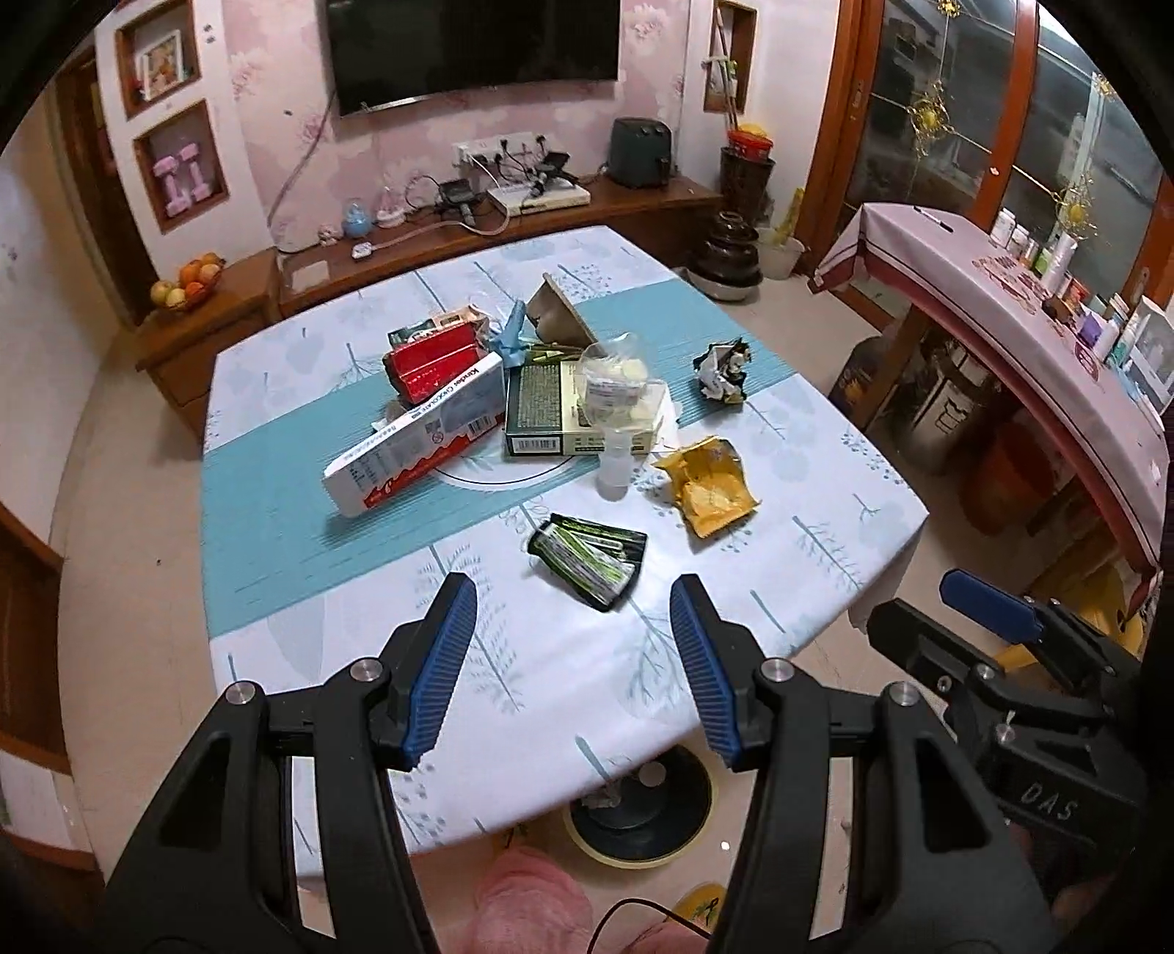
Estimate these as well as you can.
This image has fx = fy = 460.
**To move the red box located at [434, 364] onto the spot where the crumpled foil wrapper located at [723, 371] is, which way and how far in camera left/right, up/down and forward/back?**
27.9 cm to the right; 0.2 cm down; 2.4 cm forward

**which way does the red box located at [434, 364] need to move to get to the yellow wrapper located at [709, 481]? left or right?**
right

**Quick one: in the image, is the red box located at [434, 364] down or up from the green-and-black wrapper located at [591, 558]?**
up

**To place the crumpled foil wrapper located at [723, 371] at the green box located at [536, 412], which direction across the image would it travel, left or right?**
left

